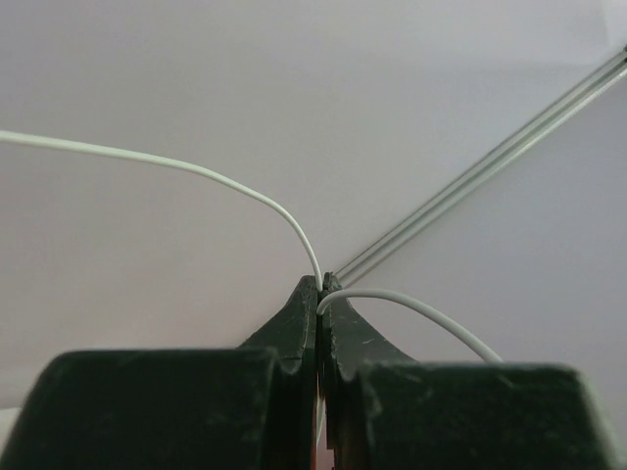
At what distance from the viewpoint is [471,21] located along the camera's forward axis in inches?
16.83

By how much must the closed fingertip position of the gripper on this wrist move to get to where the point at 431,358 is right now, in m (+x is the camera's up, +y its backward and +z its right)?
(0.008, 0.116, 0.009)

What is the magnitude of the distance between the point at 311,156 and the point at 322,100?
0.212 ft

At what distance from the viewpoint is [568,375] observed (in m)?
0.033

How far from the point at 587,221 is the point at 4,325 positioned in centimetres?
79.8

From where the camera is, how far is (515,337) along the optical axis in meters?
0.638

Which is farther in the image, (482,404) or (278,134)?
(278,134)

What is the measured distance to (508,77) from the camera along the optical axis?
1.801ft

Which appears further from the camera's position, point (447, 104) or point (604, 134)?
point (604, 134)

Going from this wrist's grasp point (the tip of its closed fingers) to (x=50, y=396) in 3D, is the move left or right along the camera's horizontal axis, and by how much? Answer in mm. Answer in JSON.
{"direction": "left", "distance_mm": 24}

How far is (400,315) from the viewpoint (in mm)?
700

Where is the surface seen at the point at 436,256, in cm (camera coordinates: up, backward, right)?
(-3.8, -70.2, 21.7)

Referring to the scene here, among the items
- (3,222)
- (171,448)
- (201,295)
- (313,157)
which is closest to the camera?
(171,448)

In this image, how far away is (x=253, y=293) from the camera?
22.58 inches

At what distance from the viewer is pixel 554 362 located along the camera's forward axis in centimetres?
61.5

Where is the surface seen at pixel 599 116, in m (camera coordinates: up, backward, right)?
(0.212, -0.671, 0.498)

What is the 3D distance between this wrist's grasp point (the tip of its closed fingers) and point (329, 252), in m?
0.473

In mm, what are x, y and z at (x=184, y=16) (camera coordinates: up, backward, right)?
(149, -257, -91)

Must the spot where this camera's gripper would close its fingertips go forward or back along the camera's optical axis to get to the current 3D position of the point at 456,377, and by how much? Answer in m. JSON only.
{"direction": "back", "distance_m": 0.117}

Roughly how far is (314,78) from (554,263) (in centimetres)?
53.5

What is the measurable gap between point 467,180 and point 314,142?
40.2 cm

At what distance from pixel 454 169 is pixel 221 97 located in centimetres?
47.6

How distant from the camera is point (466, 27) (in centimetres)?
43.0

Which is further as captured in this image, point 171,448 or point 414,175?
point 414,175

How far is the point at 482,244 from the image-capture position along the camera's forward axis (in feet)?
2.243

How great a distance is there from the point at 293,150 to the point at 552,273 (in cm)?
51.1

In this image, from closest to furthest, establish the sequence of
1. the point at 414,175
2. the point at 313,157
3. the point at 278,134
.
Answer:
1. the point at 278,134
2. the point at 313,157
3. the point at 414,175
